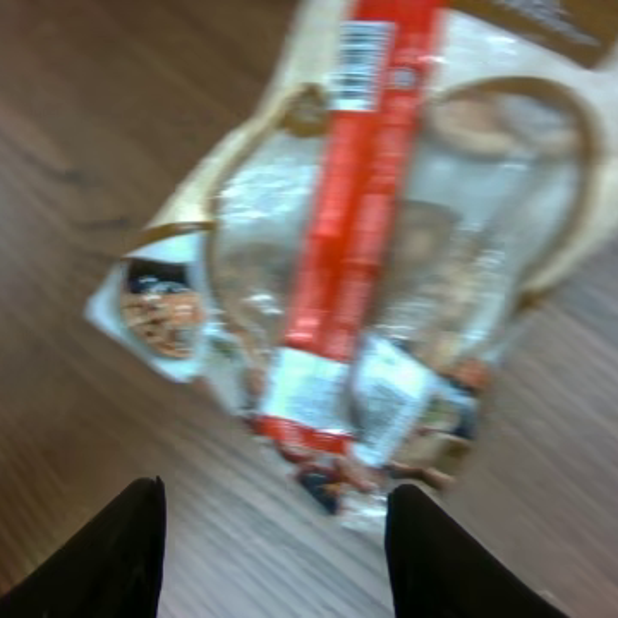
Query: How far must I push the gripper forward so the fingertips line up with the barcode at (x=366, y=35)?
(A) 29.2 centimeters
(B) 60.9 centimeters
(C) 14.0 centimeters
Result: C
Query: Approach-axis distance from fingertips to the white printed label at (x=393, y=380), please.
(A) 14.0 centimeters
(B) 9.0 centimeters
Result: B
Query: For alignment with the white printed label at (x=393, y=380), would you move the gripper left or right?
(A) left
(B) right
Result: B
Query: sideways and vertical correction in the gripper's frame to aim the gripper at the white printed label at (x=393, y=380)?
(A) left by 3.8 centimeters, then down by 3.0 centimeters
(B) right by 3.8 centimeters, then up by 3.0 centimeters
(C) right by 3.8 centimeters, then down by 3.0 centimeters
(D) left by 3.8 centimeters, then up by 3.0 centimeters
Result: C
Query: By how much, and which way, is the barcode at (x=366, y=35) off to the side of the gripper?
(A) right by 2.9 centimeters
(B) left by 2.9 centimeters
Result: A
